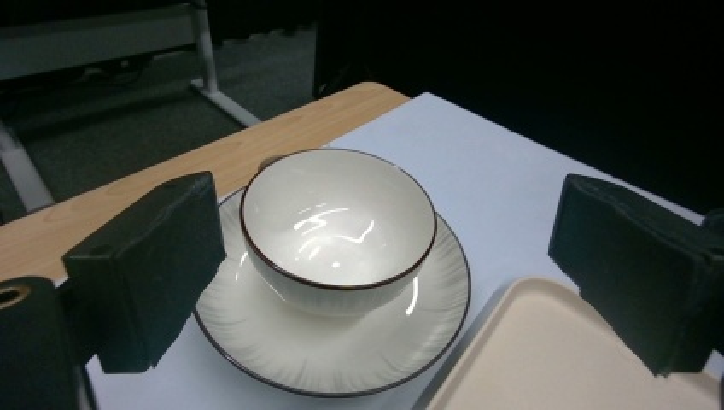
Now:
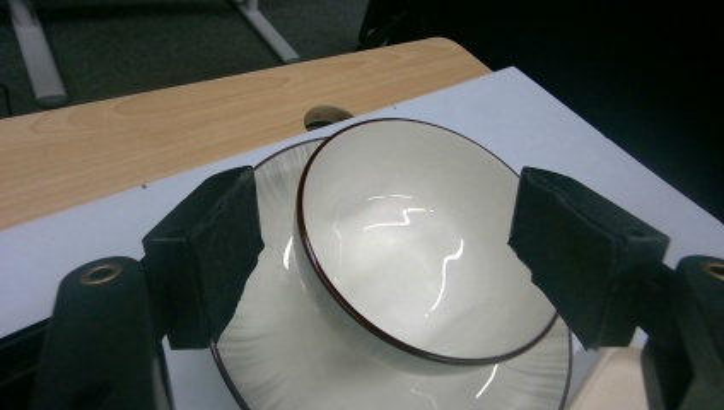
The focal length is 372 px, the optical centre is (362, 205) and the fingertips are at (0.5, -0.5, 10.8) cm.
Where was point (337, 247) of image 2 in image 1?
[285, 250]
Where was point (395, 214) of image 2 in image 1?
[323, 219]
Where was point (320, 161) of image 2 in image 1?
[253, 191]
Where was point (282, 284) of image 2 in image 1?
[248, 286]
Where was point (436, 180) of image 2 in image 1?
[349, 187]
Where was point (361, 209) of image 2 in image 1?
[296, 220]
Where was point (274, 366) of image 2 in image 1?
[251, 338]
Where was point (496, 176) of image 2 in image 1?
[391, 177]
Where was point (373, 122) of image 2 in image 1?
[290, 155]
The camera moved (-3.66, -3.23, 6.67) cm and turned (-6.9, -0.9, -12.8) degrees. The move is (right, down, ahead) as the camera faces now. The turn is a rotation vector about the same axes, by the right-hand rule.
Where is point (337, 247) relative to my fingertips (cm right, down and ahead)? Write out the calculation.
Match in image 1: (285, 250)
Lens distortion: small
With the camera's turn undone = (285, 250) rotated by (6.9, 0.9, 12.8) degrees = (288, 188)
Disparity in y = 188 − 247 = -59 px
Pixels from centre = 188 − 205 = -17 px
Depth = (focal length × move down − pixels from centre × move ahead) / disparity = (372 × (-3.23) − (-17) × 6.67) / (-59) = (-1201.56 − (-113.39)) / (-59) = -1088.17 / (-59) = 18.4 cm
Right of the camera = (x − centre x) × depth / focal length = (337 − 362) × 18.4 / 372 = -1.2 cm
Down from the camera = (y − centre y) × depth / focal length = (247 − 205) × 18.4 / 372 = 2.1 cm
From the fingertips = (right, down, depth) − fingertips = (-1.2, 2.1, 18.4) − (0.5, -0.5, 10.8) = (-1.7, 2.6, 7.6) cm
Would the fingertips close on that exact spot? no
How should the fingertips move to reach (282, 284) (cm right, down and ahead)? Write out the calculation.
Match in image 1: (248, 286)
Lens distortion: small
With the camera's turn undone = (248, 286) rotated by (6.9, 0.9, 12.8) degrees = (246, 214)
Disparity in y = 214 − 284 = -70 px
Pixels from centre = 214 − 205 = 9 px
Depth = (focal length × move down − pixels from centre × move ahead) / disparity = (372 × (-3.23) − 9 × 6.67) / (-70) = (-1201.56 − 60.03) / (-70) = -1261.59 / (-70) = 18.0 cm
Right of the camera = (x − centre x) × depth / focal length = (282 − 362) × 18.0 / 372 = -3.9 cm
Down from the camera = (y − centre y) × depth / focal length = (284 − 205) × 18.0 / 372 = 3.8 cm
From the fingertips = (right, down, depth) − fingertips = (-3.9, 3.8, 18.0) − (0.5, -0.5, 10.8) = (-4.4, 4.3, 7.2) cm
Would the fingertips close on that exact spot? no
